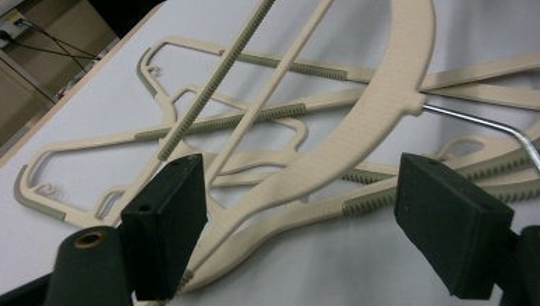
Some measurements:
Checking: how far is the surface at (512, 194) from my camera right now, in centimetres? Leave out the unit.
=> 12.1
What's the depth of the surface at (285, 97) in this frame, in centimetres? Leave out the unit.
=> 22.7
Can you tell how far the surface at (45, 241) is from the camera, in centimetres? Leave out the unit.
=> 22.9
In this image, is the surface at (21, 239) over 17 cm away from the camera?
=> yes
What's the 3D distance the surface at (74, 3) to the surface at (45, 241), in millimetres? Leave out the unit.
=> 1740
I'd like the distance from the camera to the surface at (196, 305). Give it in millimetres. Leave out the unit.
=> 149
